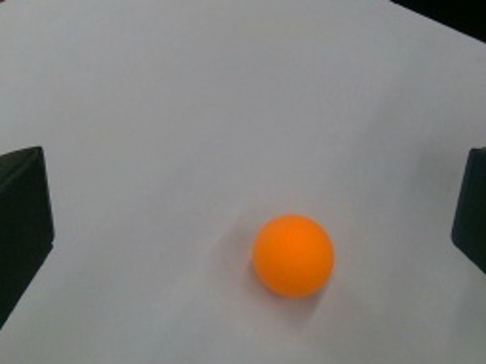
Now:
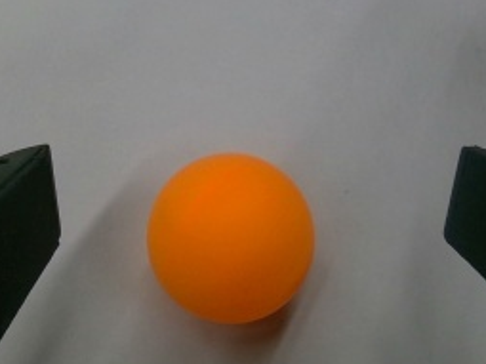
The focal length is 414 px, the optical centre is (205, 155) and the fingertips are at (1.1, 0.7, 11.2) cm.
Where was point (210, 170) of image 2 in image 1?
[286, 222]
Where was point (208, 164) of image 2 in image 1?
[284, 219]
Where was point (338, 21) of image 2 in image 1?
[348, 136]
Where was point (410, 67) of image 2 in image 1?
[392, 169]
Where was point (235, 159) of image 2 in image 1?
[297, 217]
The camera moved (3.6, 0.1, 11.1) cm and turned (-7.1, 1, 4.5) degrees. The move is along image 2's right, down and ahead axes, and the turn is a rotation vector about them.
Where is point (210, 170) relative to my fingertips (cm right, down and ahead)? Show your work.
Match in image 1: (286, 222)
Lens distortion: small
Corrected for the turn = (286, 222) rotated by (7.1, -1, -4.5) degrees = (281, 164)
Parallax in x = 281 − 210 = 71 px
Pixels from centre = 281 − 205 = 76 px
Depth = (focal length × move right − pixels from centre × move ahead) / parallax = (414 × 3.6 − 76 × 11.1) / 71 = (1490.4 − 843.6) / 71 = 646.8 / 71 = 9.1 cm
Right of the camera = (x − centre x) × depth / focal length = (210 − 205) × 9.1 / 414 = 0.1 cm
Down from the camera = (y − centre y) × depth / focal length = (170 − 155) × 9.1 / 414 = 0.3 cm
Offset = (right, down, depth) − fingertips = (0.1, 0.3, 9.1) − (1.1, 0.7, 11.2) = (-1.0, -0.4, -2.1) cm
Would closing now pinch that exact spot? yes
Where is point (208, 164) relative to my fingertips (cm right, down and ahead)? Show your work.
Match in image 1: (284, 219)
Lens distortion: small
Corrected for the turn = (284, 219) rotated by (7.1, -1, -4.5) degrees = (278, 161)
Parallax in x = 278 − 208 = 70 px
Pixels from centre = 278 − 205 = 73 px
Depth = (focal length × move right − pixels from centre × move ahead) / parallax = (414 × 3.6 − 73 × 11.1) / 70 = (1490.4 − 810.3) / 70 = 680.1 / 70 = 9.7 cm
Right of the camera = (x − centre x) × depth / focal length = (208 − 205) × 9.7 / 414 = 0.1 cm
Down from the camera = (y − centre y) × depth / focal length = (164 − 155) × 9.7 / 414 = 0.2 cm
Offset = (right, down, depth) − fingertips = (0.1, 0.2, 9.7) − (1.1, 0.7, 11.2) = (-1.0, -0.5, -1.5) cm
Would closing now pinch that exact spot? yes
